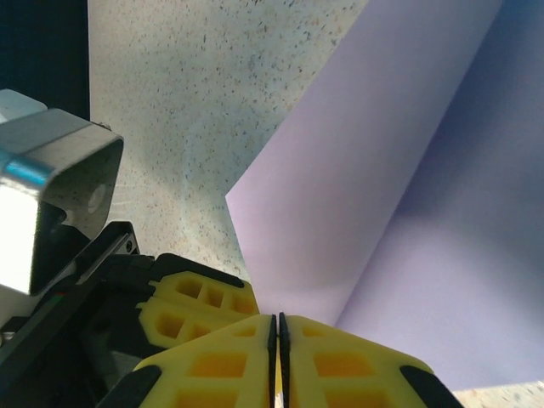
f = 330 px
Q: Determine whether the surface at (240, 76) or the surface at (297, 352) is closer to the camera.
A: The surface at (297, 352).
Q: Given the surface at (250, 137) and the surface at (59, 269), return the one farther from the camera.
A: The surface at (250, 137).
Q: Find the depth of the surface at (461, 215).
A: Around 0.111 m.
